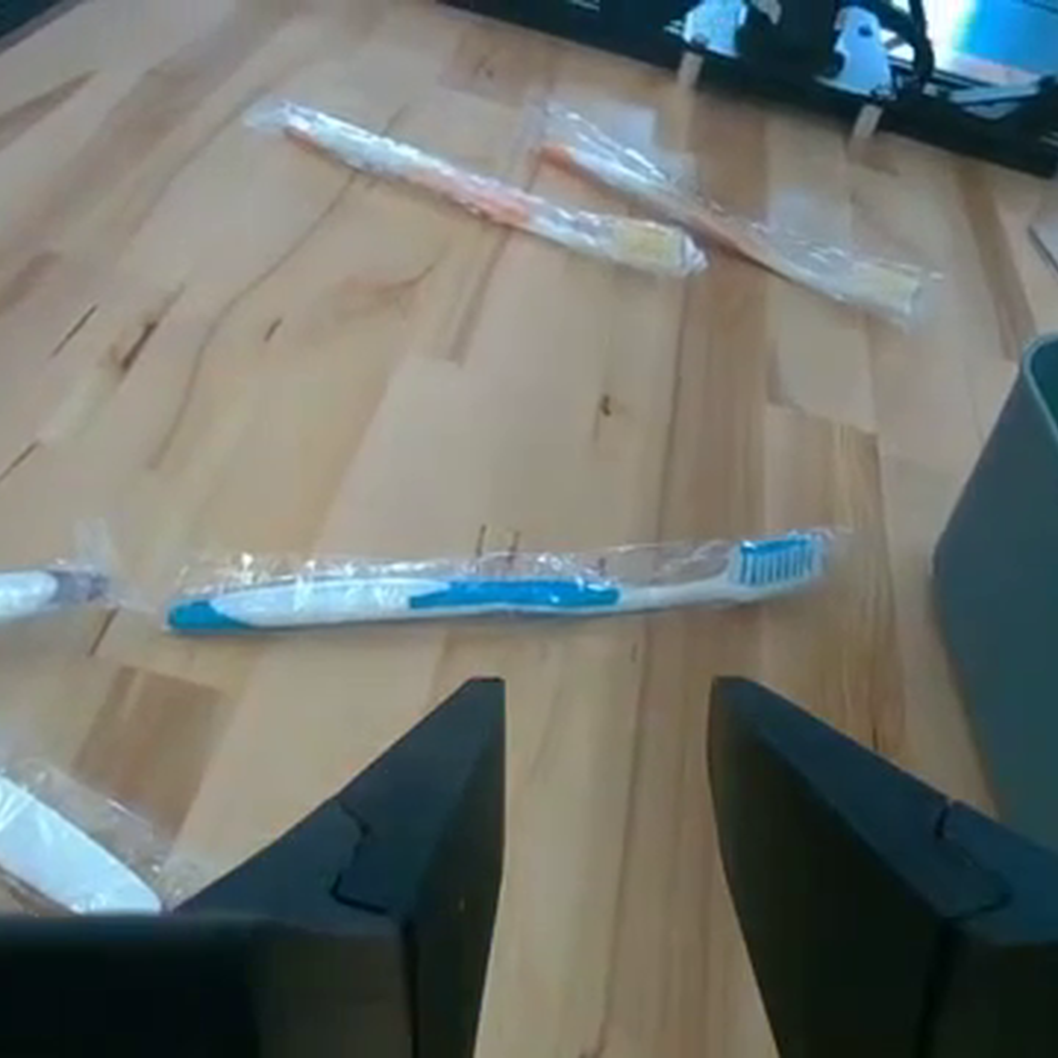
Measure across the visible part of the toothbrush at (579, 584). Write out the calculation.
Actual size ≈ 18.5 cm
Edges: (168, 623), (824, 562)
Size in the image = √((824 - 168)² + (623 - 562)²) = 659 px
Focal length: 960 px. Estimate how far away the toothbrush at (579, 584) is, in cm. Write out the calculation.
Depth = focal length · actual size / size in the image = 960 · 18.5 / 659 = 26.9 cm
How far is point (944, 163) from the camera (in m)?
0.548
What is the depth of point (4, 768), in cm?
20.9
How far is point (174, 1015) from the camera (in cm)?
3.5
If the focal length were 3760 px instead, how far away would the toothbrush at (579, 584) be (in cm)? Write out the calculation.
Depth = focal length · actual size / size in the image = 3760 · 18.5 / 659 = 105.6 cm
